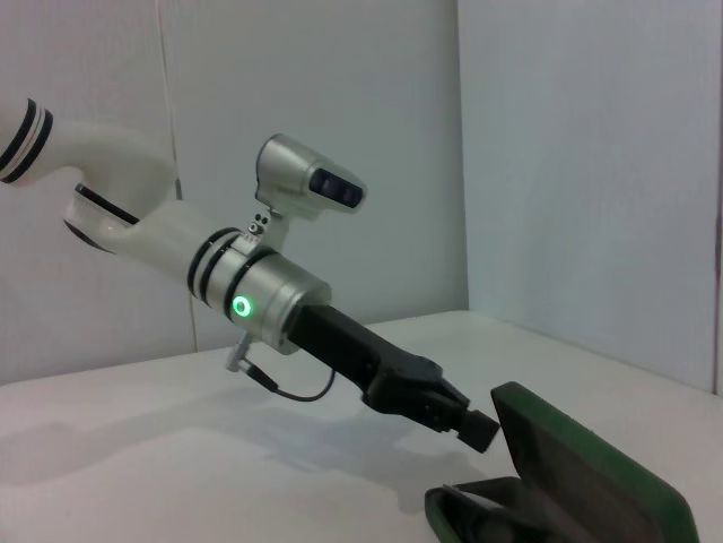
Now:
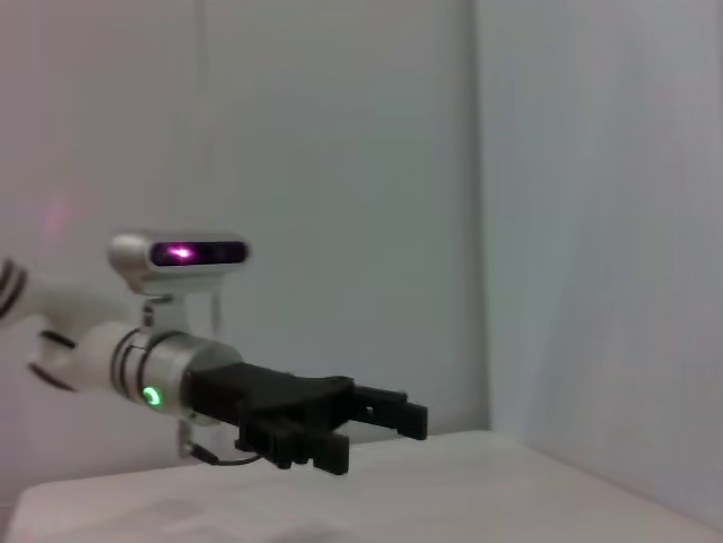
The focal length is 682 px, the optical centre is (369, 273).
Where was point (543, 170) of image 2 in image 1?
[533, 29]
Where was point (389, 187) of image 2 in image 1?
[368, 58]
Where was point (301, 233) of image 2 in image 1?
[276, 112]
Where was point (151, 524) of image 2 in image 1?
[142, 410]
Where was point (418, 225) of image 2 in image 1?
[401, 100]
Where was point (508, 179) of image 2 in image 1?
[496, 43]
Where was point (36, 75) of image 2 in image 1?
out of view
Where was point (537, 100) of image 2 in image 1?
out of view
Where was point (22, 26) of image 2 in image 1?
out of view
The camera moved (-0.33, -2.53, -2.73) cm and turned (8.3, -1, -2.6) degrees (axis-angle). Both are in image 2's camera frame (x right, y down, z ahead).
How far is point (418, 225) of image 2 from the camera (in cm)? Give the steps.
Match in image 1: (401, 100)
Lens distortion: small
Corrected for the turn = (401, 100) rotated by (-8.3, 1, 2.6) degrees = (417, 204)
Shift in y = 204 − 225 = -21 px
Pixels from centre = 204 − 273 = -69 px
Depth = (focal length × move down − pixels from centre × move ahead) ÷ shift = (682 × (-2.53) − (-69) × (-2.73)) ÷ (-21) = (-1725.46 − 188.37) ÷ (-21) = -1913.83 ÷ (-21) = 91.1 cm
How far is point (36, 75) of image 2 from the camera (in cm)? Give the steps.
Match in image 1: out of view, so can't triangulate
Estimated depth ≈ 71.2 cm
